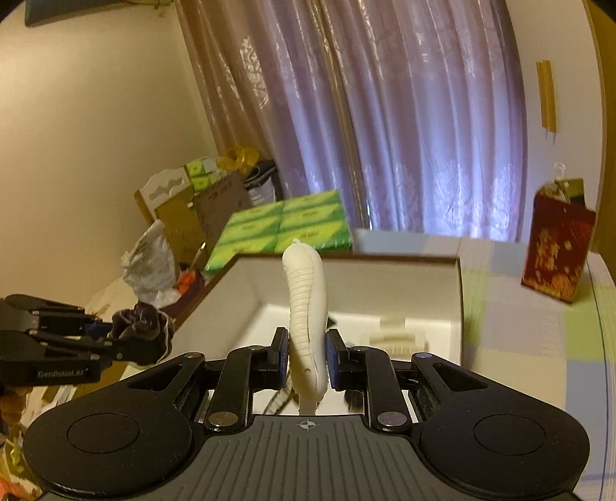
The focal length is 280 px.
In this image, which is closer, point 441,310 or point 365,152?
point 441,310

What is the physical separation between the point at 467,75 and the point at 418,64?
23.0cm

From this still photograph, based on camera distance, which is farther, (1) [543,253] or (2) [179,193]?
(2) [179,193]

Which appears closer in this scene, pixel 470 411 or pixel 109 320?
pixel 470 411

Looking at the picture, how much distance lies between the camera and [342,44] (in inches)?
41.18

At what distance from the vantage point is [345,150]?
4.512 feet

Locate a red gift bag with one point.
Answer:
[558,258]

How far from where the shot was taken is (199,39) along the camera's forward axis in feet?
4.370

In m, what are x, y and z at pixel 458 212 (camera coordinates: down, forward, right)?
(-0.277, 1.322, 0.777)

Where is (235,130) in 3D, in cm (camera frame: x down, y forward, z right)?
(-89.4, 170.2, -47.2)

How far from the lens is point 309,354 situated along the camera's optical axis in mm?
127

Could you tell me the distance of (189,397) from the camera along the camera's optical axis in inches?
2.74

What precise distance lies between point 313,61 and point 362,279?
4.158 feet

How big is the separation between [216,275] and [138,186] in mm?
1464

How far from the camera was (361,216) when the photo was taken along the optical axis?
1581mm

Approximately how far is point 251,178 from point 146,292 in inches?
31.08

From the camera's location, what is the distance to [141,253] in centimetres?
105.0

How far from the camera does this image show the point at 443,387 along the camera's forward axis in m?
0.067

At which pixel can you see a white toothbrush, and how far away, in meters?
(306, 305), 0.147 meters
